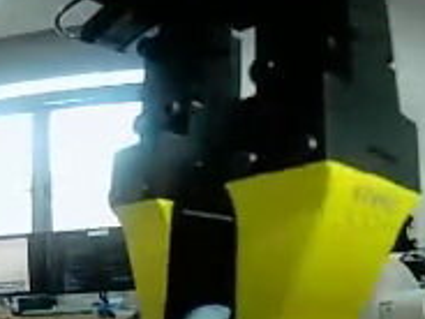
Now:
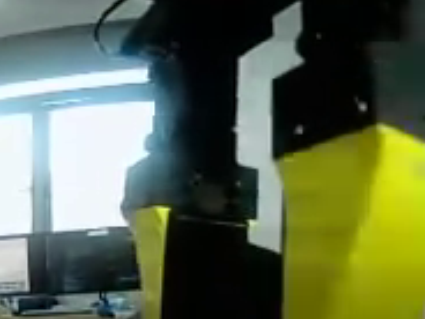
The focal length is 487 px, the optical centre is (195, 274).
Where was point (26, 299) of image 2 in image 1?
[26, 299]
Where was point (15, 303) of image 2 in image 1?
[14, 303]
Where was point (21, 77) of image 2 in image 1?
[22, 77]
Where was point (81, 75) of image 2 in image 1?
[83, 74]
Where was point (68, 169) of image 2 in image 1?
[67, 169]
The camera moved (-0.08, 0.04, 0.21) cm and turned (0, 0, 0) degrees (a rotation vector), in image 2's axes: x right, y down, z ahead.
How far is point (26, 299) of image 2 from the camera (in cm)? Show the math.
Same point in image 1: (26, 299)
Lens distortion: too large to triangulate
Depth by eye ≈ 240.4 cm
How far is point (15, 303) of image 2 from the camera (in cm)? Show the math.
Same point in image 1: (14, 303)
Lens distortion: too large to triangulate
Depth by eye ≈ 236.7 cm
